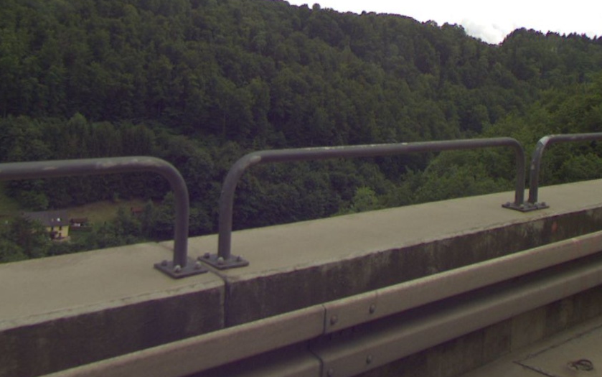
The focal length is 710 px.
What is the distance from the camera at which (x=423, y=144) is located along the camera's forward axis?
3.45 metres

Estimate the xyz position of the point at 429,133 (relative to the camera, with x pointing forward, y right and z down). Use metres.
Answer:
(3.35, 0.59, -0.26)

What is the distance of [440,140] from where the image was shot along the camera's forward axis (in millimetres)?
3490

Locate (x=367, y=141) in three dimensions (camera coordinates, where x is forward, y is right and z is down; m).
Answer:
(3.15, 0.28, -0.21)

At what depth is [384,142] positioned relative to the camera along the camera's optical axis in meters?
3.21

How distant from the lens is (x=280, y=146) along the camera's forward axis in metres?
2.84

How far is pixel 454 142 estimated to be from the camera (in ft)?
11.7

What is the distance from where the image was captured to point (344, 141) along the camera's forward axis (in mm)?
3060

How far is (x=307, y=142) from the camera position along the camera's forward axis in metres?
2.87

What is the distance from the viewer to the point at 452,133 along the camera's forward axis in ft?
11.4

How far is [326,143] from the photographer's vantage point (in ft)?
9.82
